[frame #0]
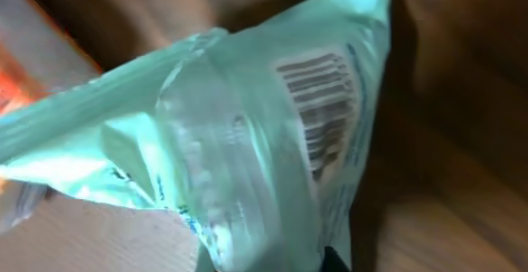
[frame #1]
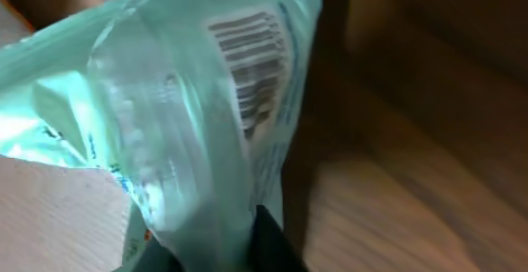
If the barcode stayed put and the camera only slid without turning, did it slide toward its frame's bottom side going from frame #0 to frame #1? yes
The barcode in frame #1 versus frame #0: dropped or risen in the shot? risen
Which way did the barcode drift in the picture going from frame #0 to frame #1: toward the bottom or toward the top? toward the top
